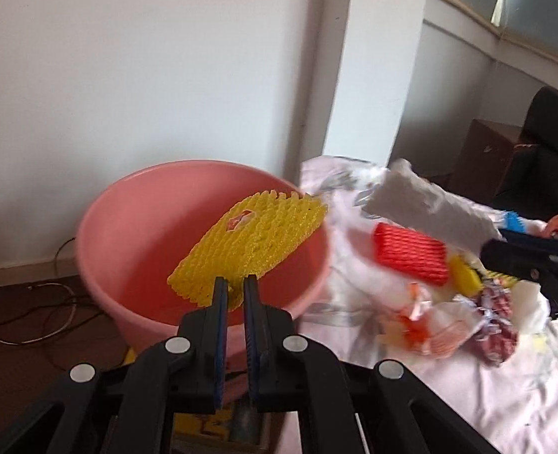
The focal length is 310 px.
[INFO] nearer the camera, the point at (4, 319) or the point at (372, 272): the point at (372, 272)
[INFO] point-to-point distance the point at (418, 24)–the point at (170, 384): 93 centimeters
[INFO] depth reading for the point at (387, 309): 26 centimeters
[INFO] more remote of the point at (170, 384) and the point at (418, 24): the point at (418, 24)
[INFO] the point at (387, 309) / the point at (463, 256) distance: 12 centimeters
